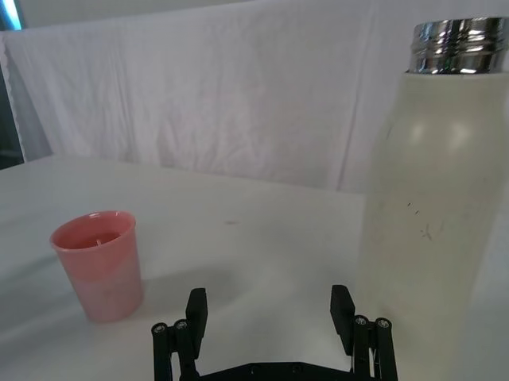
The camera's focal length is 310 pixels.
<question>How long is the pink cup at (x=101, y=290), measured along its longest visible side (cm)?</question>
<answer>10.0 cm</answer>
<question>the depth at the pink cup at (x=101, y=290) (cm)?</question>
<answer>26.1 cm</answer>
